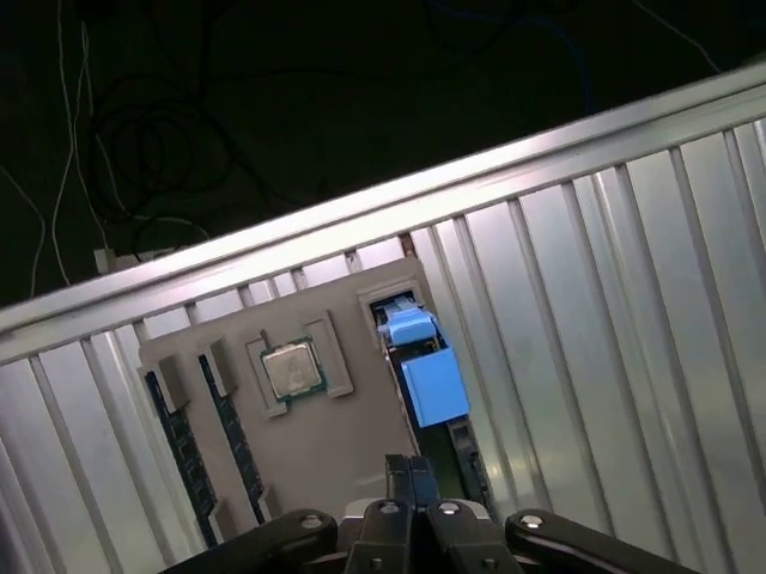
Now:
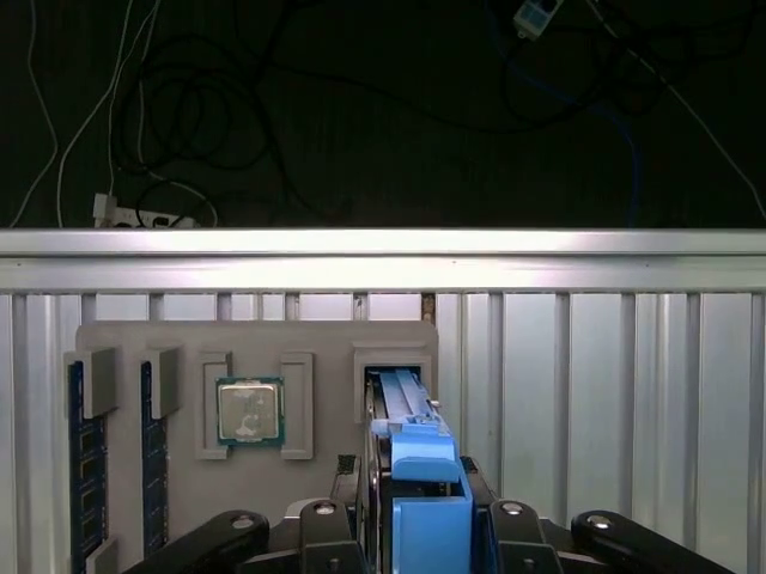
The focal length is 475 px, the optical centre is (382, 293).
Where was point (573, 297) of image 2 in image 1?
[522, 199]
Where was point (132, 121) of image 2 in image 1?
[102, 174]
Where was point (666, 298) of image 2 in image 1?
[598, 176]
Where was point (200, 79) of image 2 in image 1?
[150, 114]
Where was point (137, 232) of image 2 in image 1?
[154, 262]
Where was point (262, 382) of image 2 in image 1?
[295, 343]
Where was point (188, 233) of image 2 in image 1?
[196, 249]
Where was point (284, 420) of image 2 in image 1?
[321, 367]
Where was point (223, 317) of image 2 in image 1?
[248, 305]
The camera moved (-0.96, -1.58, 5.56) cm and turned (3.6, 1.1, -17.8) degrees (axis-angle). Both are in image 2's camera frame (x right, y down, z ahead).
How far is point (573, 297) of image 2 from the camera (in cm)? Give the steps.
Same point in image 1: (522, 199)
Lens distortion: small
With the camera's turn undone = (522, 199) rotated by (-3.6, -1.1, 17.8) degrees = (528, 275)
Shift in x = 528 - 573 = -45 px
Pixels from centre = 528 - 382 = 146 px
Depth = (focal length * move right - pixels from centre * move ahead) / shift = (475 * (-0.96) - 146 * 5.56) / (-45) = (-456 - 811.76) / (-45) = -1267.76 / (-45) = 28.2 cm
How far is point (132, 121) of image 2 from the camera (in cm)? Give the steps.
Same point in image 1: (102, 174)
Lens distortion: small
With the camera's turn undone = (102, 174) rotated by (-3.6, -1.1, 17.8) degrees = (140, 124)
Shift in x = 140 - 132 = 8 px, too small to triangulate
Depth by eye ≈ 110.2 cm
